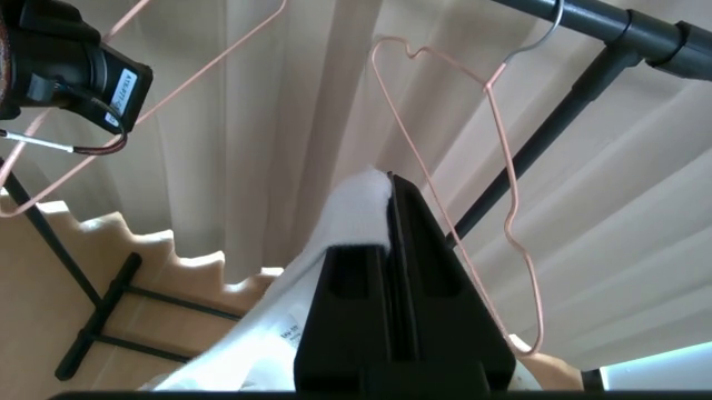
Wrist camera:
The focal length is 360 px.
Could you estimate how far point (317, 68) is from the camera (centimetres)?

67.7

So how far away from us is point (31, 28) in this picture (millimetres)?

211

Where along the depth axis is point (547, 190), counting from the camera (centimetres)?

72.5

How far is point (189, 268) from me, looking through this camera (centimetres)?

128.9

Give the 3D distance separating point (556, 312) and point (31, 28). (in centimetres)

133.4

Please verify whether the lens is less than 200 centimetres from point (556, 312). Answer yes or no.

Yes.

